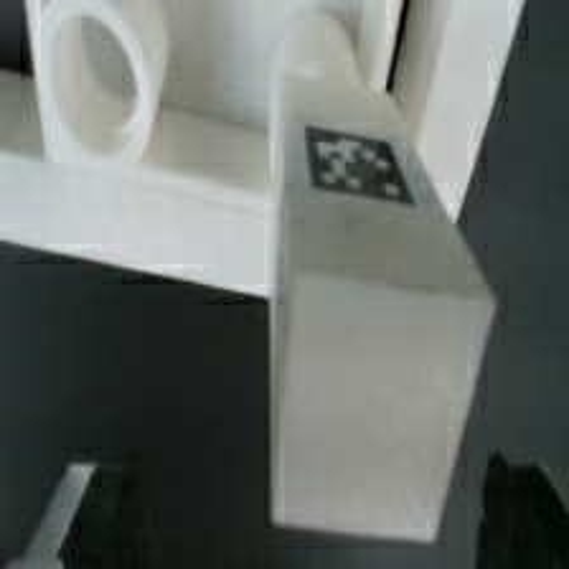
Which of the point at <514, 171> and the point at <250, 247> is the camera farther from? The point at <514, 171>.
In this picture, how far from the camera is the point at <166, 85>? 14.6 centimeters.
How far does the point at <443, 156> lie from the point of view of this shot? 13.1 centimeters.
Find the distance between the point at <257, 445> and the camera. 22.4 centimeters.
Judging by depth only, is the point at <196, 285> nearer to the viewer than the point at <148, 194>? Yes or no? No.
